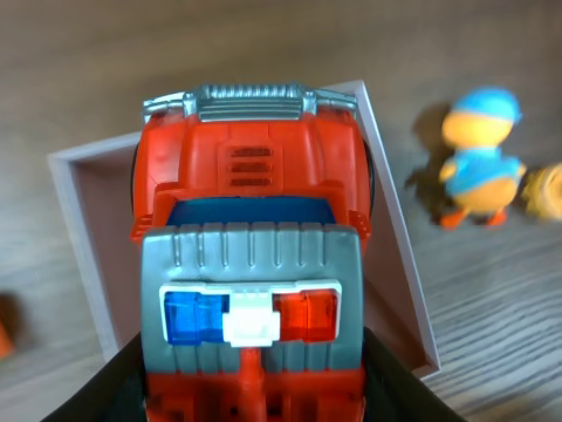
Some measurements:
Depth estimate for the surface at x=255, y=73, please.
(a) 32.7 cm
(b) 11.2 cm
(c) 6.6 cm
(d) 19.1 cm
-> a
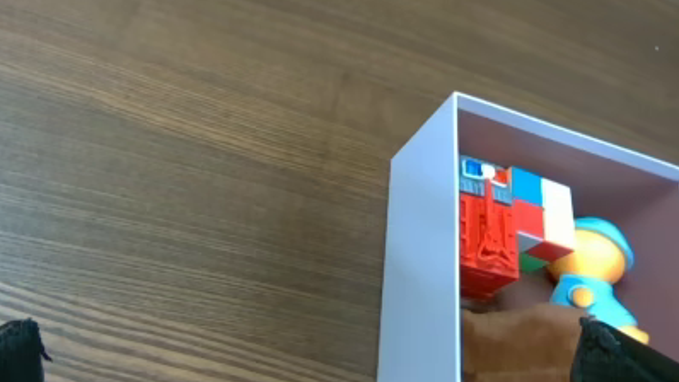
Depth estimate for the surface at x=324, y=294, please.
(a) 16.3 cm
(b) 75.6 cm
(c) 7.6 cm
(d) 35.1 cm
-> d
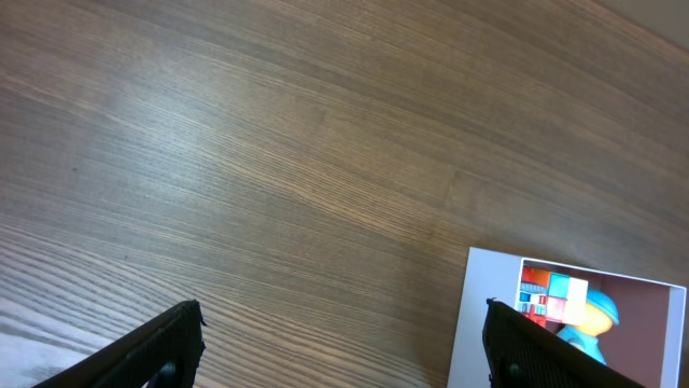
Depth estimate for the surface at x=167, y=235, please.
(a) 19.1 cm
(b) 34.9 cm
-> b
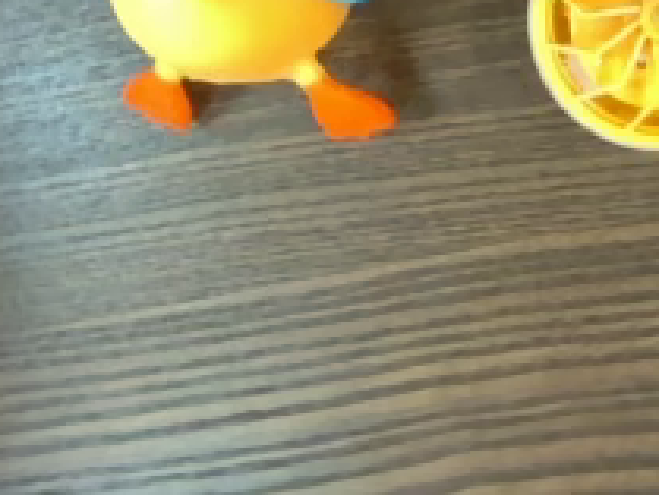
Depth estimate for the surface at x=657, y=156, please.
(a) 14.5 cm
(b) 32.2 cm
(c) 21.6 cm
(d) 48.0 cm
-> c
